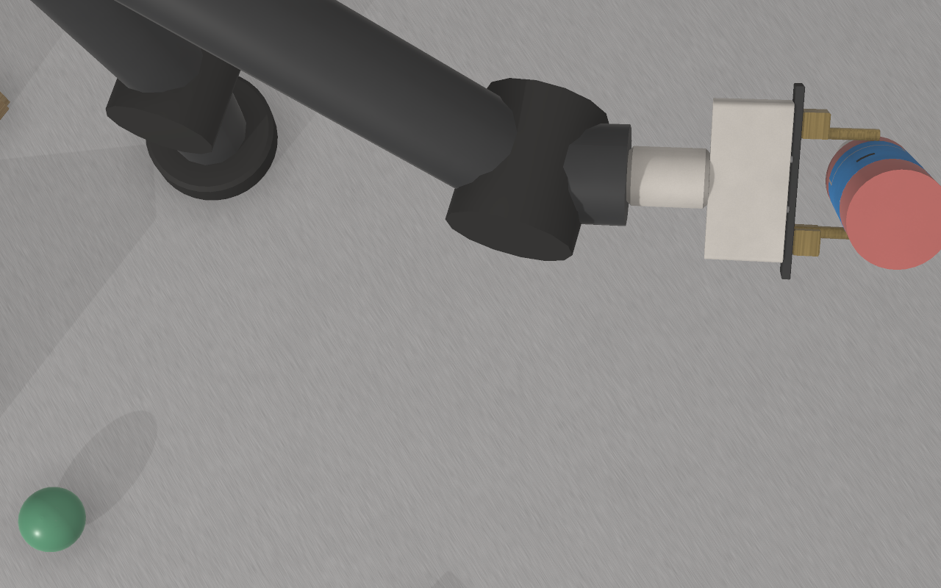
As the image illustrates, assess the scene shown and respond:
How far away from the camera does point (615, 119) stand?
1.23 metres

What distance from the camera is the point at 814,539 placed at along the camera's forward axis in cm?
114.8

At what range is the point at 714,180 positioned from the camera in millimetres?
862

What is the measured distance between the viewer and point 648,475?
1.16 metres

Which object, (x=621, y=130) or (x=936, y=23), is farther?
(x=936, y=23)

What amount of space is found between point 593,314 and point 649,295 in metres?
0.06

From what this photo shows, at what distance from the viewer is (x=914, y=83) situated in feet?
4.08

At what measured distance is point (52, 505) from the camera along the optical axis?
1.10 metres

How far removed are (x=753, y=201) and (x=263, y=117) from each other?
0.52 meters

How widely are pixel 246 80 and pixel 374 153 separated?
0.455 feet

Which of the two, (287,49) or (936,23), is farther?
(936,23)

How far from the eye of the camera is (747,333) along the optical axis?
3.900 feet

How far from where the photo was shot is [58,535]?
3.597 ft

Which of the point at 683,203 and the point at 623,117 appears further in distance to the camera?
the point at 623,117

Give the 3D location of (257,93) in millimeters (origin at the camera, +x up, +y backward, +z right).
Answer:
(189, -1201, -200)

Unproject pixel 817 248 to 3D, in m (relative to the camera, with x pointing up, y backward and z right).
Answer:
(0.031, -0.864, 0.235)

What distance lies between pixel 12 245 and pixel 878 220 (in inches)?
31.89
